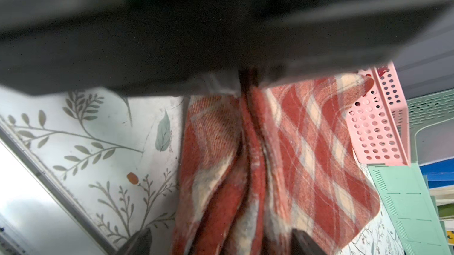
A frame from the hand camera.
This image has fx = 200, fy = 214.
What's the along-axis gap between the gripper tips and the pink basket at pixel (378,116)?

about 0.296 metres

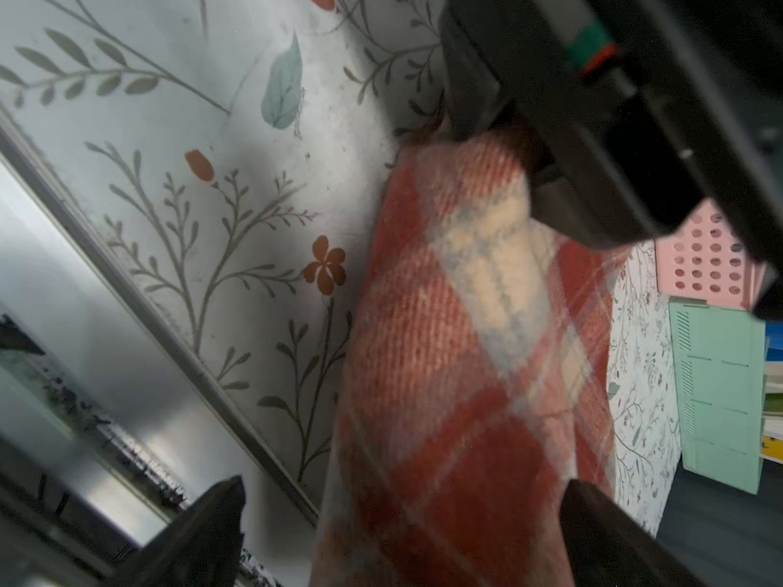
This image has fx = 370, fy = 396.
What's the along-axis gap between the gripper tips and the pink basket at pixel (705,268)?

about 0.305 metres

